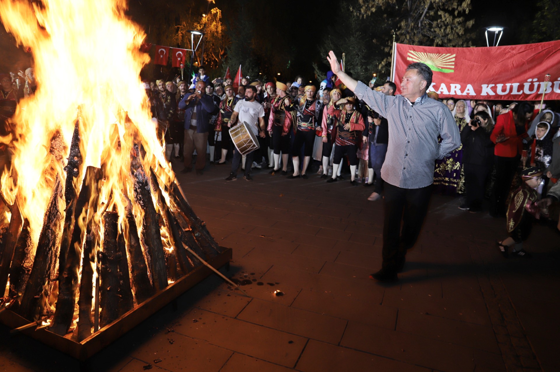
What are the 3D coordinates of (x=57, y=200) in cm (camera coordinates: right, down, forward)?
(-182, 12, 315)

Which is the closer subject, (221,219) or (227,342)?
(227,342)

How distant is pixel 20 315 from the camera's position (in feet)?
9.78

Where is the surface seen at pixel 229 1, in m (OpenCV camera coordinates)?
(-4.19, -15.20, 31.86)

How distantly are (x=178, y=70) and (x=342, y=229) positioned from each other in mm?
22781

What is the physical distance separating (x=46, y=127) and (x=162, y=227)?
1488 mm

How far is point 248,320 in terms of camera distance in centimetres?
331

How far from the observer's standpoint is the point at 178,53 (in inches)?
676

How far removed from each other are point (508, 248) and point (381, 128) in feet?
12.3

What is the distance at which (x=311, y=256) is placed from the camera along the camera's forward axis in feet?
15.5

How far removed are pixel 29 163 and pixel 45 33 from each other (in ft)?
4.04

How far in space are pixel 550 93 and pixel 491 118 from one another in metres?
1.36

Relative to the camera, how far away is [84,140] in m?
3.28

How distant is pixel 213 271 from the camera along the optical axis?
385cm

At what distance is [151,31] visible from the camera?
21.8 metres

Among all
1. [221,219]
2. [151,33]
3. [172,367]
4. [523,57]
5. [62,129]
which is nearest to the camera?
[172,367]

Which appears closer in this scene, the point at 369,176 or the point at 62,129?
the point at 62,129

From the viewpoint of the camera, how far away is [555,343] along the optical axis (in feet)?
10.6

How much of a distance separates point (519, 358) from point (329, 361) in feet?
4.93

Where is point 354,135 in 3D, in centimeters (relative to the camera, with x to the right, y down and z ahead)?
(171, -117, 890)

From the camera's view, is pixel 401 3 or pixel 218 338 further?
pixel 401 3

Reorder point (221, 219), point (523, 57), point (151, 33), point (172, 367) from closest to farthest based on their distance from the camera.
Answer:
point (172, 367) < point (221, 219) < point (523, 57) < point (151, 33)

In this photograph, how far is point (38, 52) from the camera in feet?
12.0
